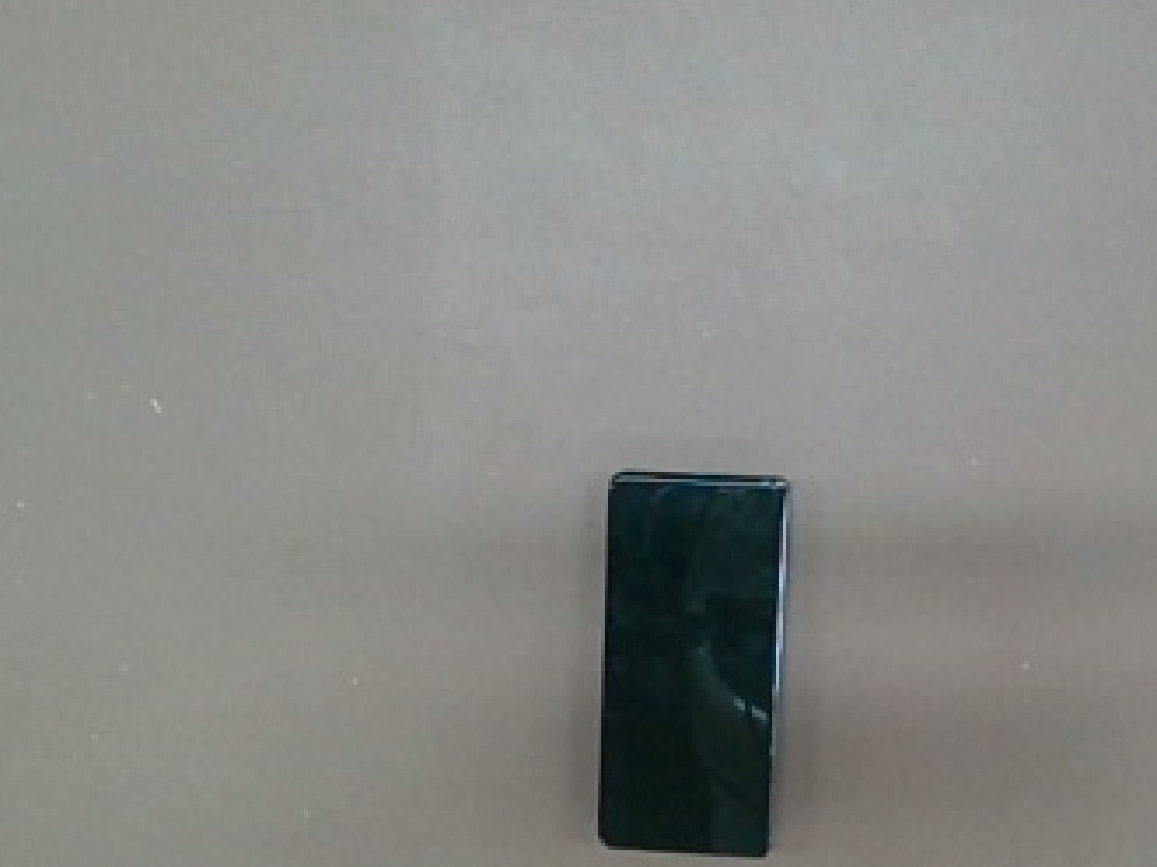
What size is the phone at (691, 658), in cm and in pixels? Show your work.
Real size ≈ 15.5 cm
Edge pixels: (682, 849), (700, 475)
Size in the image = √((700 − 682)² + (849 − 475)²) = 374 px
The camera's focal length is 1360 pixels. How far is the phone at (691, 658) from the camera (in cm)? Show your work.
Depth = focal length × real size / size in the image = 1360 × 15.5 / 374 = 56.4 cm
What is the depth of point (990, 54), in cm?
51.9
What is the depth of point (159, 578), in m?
0.56
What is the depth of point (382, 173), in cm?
53.2
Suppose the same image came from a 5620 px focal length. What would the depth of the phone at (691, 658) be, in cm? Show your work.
Depth = focal length × real size / size in the image = 5620 × 15.5 / 374 = 232.9 cm
